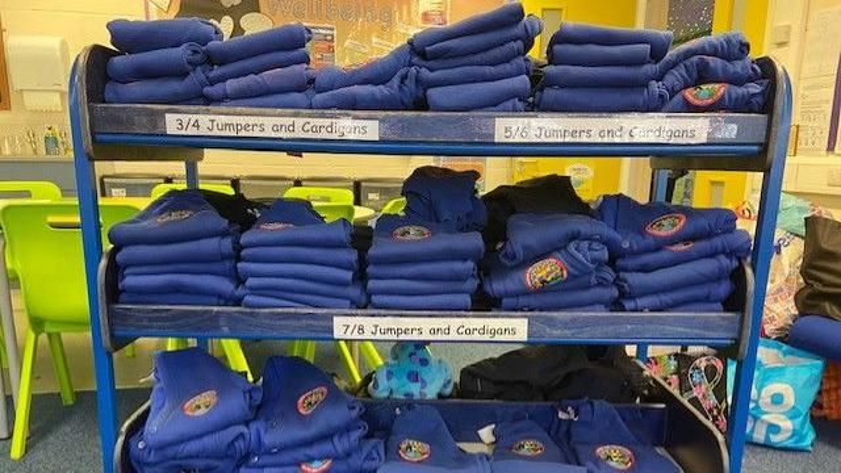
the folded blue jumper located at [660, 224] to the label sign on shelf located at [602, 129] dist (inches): 8.0
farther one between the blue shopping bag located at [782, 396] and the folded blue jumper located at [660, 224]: blue shopping bag
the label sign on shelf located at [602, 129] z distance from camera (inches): 35.9
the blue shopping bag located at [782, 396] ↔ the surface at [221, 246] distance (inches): 58.8
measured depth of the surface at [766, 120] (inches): 35.8
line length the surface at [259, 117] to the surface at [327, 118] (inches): 3.8
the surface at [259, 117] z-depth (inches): 35.2
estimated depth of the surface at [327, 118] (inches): 35.3
